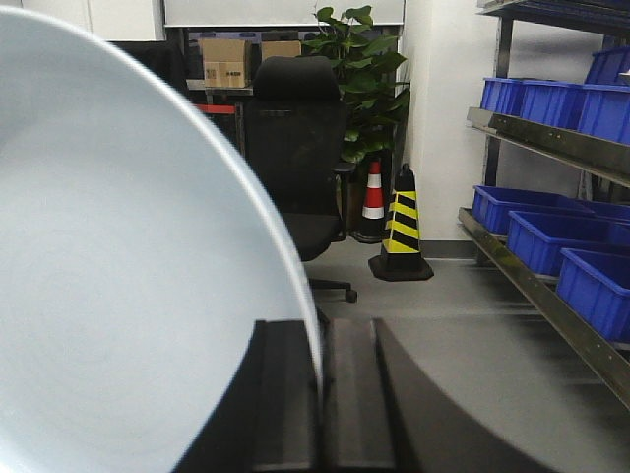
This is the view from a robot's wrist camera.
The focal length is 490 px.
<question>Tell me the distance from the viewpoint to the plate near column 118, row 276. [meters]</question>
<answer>0.18 metres</answer>
